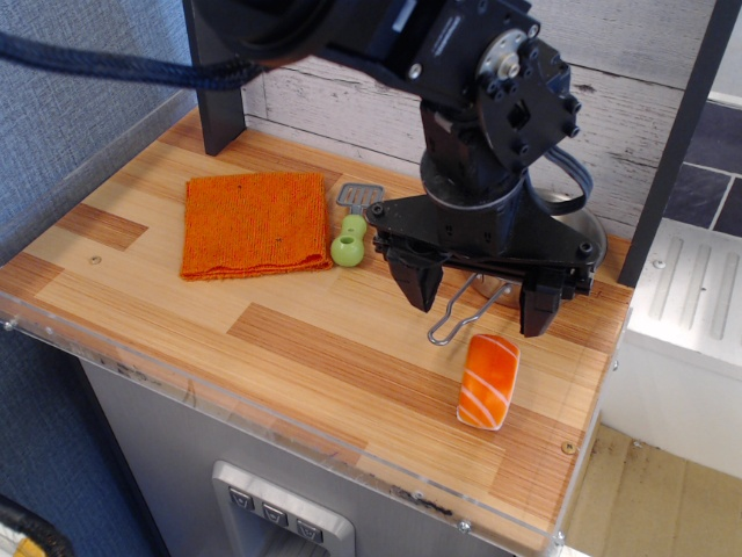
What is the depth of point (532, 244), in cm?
29.6
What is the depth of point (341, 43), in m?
0.171
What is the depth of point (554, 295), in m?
0.300
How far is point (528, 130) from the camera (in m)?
0.232
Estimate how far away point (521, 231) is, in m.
0.300
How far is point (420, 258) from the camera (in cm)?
32.5
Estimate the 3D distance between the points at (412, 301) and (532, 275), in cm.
6.8
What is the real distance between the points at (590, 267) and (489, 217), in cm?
6.2
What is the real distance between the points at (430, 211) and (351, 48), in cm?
14.5
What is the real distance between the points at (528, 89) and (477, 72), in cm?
2.4
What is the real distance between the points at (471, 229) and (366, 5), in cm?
13.1
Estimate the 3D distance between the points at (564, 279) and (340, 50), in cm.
16.5
